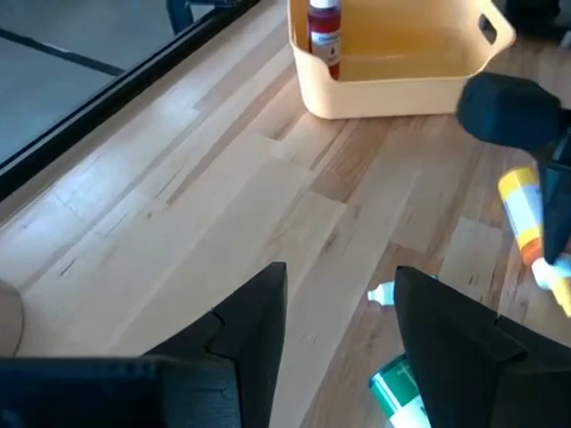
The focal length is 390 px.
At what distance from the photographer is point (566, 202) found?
217 millimetres

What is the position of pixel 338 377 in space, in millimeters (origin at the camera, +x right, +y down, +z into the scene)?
(33, 102, 236)

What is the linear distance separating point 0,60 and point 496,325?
110.66 inches

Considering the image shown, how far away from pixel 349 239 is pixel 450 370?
0.231 meters

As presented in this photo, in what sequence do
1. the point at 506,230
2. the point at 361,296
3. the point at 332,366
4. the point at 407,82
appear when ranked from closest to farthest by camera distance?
the point at 332,366
the point at 361,296
the point at 506,230
the point at 407,82

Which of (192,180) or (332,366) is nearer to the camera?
(332,366)

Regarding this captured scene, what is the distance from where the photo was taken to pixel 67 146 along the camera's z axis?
15.46 inches

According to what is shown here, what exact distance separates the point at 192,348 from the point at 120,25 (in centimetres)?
278.7

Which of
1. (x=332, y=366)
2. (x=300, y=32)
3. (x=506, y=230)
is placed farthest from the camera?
(x=300, y=32)

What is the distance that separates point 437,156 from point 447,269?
123 millimetres

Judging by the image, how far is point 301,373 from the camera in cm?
24.0

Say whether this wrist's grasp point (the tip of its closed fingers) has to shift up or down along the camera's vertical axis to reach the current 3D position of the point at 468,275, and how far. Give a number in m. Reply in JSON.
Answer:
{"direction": "down", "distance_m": 0.025}

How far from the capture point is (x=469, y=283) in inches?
10.58

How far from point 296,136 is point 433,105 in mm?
139

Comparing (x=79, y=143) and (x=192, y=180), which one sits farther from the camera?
(x=79, y=143)

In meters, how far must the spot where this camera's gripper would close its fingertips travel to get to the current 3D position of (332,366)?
0.154

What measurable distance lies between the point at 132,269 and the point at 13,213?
13.2cm

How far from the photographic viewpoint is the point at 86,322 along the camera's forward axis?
0.899ft

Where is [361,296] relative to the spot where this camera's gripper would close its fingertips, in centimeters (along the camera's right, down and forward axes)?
(3.6, 3.9, 16.1)

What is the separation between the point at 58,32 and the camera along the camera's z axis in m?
2.381

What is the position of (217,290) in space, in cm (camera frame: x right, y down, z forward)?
(-4.9, 5.5, 28.2)

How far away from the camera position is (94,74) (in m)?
2.076

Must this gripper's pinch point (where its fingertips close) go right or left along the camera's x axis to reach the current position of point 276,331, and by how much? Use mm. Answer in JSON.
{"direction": "left", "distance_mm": 20}

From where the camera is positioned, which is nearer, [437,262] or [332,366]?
[332,366]

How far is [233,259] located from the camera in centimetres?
29.8

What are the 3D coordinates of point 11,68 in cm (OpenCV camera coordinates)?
(-145.8, -77.8, 215.5)

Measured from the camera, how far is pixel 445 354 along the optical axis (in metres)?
0.072
